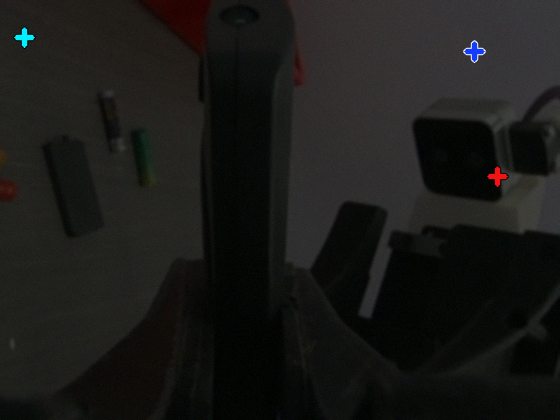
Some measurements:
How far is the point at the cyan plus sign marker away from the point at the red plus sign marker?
Straight line: 27.2 cm.

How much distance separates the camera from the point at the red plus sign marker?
Approximately 30.2 cm.

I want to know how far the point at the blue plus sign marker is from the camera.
It's 81.7 cm away.

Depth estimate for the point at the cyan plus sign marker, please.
About 39.1 cm.

